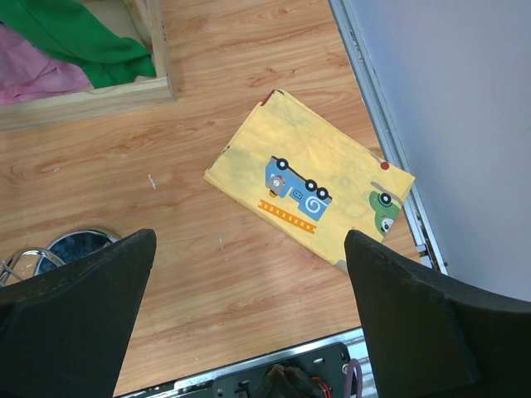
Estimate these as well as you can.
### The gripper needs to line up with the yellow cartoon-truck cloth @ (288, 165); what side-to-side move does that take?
Right 4.6 cm

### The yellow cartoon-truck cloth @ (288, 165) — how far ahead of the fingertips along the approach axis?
28.6 cm

